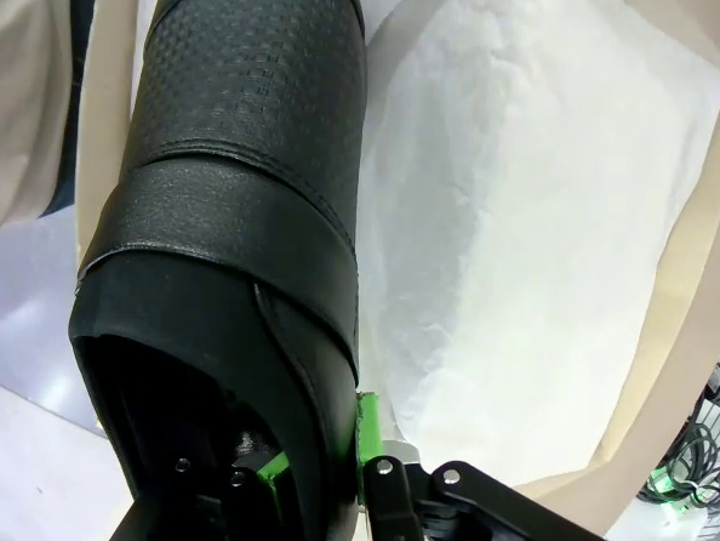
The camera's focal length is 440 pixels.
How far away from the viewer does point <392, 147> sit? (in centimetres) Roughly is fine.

21 cm.

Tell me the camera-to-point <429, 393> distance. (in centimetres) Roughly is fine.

23 cm.

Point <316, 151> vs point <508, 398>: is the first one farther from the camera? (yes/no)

No.

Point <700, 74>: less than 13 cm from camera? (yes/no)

No.

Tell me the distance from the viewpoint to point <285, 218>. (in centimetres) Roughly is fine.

9 cm.

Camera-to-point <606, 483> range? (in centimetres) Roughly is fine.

38 cm.

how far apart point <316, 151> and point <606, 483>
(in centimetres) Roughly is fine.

47 cm.

